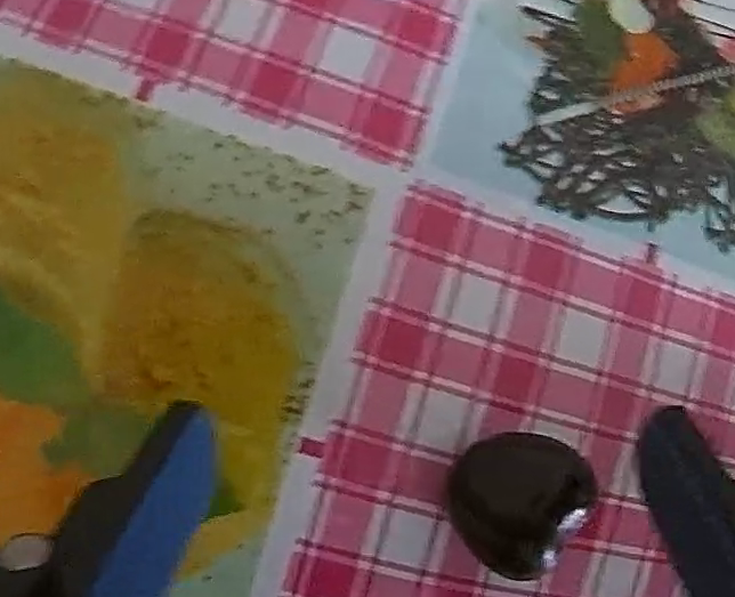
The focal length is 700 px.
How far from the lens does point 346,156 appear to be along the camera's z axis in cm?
15.2

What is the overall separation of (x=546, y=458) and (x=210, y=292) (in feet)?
0.245

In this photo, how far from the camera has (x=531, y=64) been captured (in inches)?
6.41

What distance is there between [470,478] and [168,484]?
0.063m

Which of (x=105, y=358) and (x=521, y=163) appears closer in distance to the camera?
(x=105, y=358)

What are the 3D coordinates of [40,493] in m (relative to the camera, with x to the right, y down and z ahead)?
(-0.068, 0.042, 0.132)

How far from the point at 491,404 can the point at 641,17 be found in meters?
0.112

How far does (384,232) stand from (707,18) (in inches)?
4.63

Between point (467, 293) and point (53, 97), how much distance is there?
10.3 cm

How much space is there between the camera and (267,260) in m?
0.146

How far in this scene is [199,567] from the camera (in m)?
0.136

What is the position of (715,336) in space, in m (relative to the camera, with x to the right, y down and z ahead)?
(0.087, 0.011, 0.162)

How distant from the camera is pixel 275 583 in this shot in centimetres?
13.8

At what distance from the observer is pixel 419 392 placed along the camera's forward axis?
14.8 cm

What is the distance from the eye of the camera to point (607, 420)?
0.507ft

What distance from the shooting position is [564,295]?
6.15 inches

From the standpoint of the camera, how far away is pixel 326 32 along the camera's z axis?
15.5 cm

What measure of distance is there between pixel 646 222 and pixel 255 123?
0.316 ft

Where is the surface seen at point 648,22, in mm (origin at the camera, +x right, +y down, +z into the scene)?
(77, -75, 171)

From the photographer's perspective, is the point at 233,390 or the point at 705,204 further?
the point at 705,204
